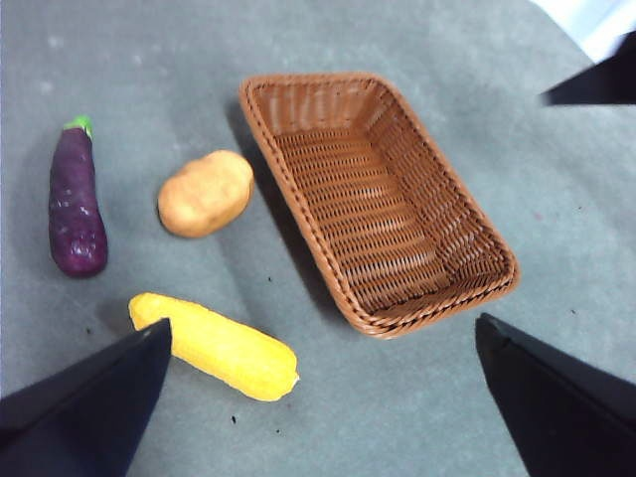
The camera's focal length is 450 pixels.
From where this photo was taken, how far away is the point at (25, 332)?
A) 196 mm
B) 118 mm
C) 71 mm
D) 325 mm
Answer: D)
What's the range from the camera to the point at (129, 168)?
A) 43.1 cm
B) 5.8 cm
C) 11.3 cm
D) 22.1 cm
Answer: A)
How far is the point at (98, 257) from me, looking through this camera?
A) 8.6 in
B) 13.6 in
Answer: B)
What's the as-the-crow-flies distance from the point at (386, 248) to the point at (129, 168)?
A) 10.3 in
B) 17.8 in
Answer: A)
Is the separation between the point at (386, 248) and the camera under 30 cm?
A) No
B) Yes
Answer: A)
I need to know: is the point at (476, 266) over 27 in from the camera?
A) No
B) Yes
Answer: A)
